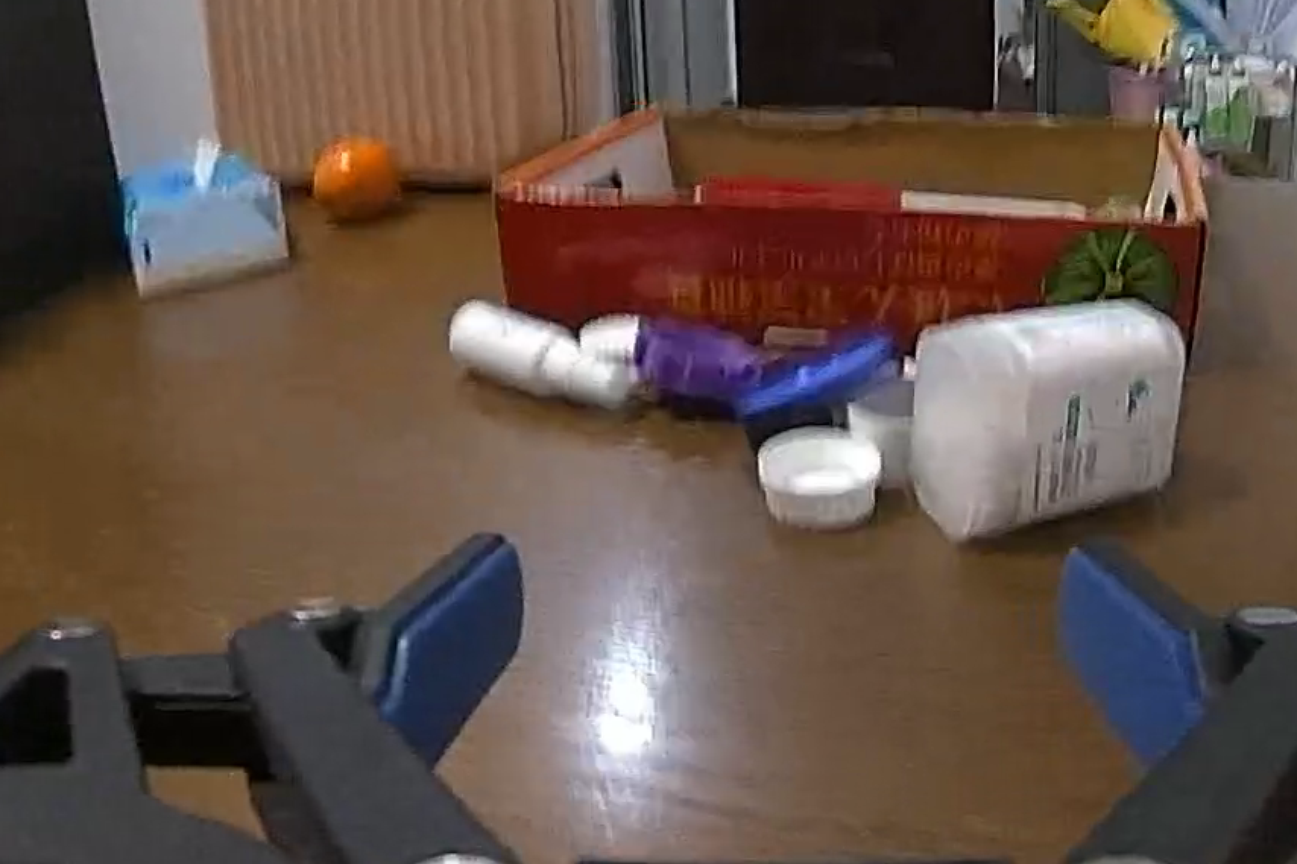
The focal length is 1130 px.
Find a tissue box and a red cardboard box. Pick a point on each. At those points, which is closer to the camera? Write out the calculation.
Tissue box: at (198, 217), depth ≈ 63.2 cm
Red cardboard box: at (763, 225), depth ≈ 49.7 cm
Compare the depths: 49.7 < 63.2
Closer to the camera: red cardboard box
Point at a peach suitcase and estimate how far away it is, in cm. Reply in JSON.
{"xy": [409, 5], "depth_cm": 77.9}
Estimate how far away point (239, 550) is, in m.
0.353
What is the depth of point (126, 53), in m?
3.291
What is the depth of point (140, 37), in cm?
326.0
